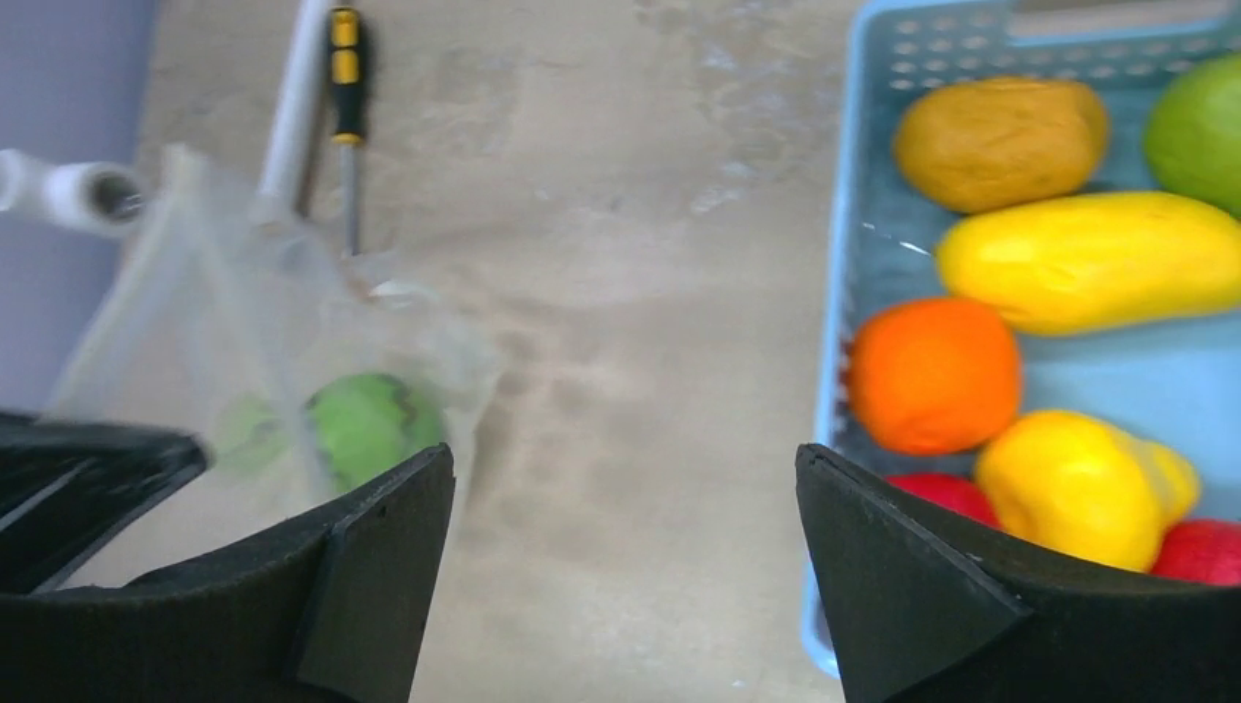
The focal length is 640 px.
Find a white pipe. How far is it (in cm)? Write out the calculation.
Position in the image: (79, 196)
Endpoints: (65, 227), (74, 164)
Size in the image = √((74 - 65)² + (227 - 164)²) = 64 px
Physical size ≈ 3.5 cm
Distance from the camera = focal length · physical size / size in the image = 640 · 3.5 / 64 = 35.0 cm
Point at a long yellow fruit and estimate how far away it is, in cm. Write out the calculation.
Position in the image: (1092, 262)
Endpoints: (1081, 194), (1100, 328)
Size in the image = √((1100 - 1081)² + (328 - 194)²) = 135 px
Physical size ≈ 5.8 cm
Distance from the camera = focal length · physical size / size in the image = 640 · 5.8 / 135 = 27.5 cm
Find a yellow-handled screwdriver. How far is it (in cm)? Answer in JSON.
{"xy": [347, 30], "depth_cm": 45.9}
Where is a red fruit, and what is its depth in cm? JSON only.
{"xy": [1200, 555], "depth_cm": 24.7}
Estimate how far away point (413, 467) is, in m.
0.13
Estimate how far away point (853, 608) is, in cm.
11.5
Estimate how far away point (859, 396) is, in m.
0.29
